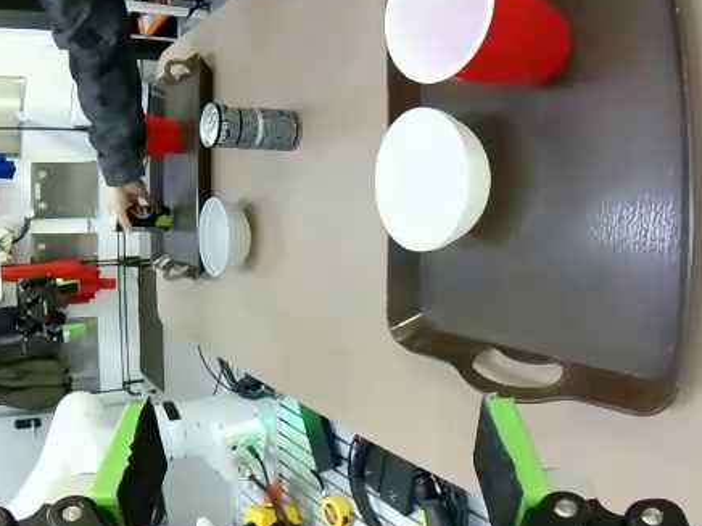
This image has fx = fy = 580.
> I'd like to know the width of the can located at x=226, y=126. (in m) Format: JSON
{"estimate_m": 0.048}
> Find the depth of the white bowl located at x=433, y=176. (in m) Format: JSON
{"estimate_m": 0.433}
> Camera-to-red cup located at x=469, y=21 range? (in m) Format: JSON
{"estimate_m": 0.340}
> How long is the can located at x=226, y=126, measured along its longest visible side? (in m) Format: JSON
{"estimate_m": 0.121}
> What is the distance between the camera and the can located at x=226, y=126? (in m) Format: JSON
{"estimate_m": 0.652}
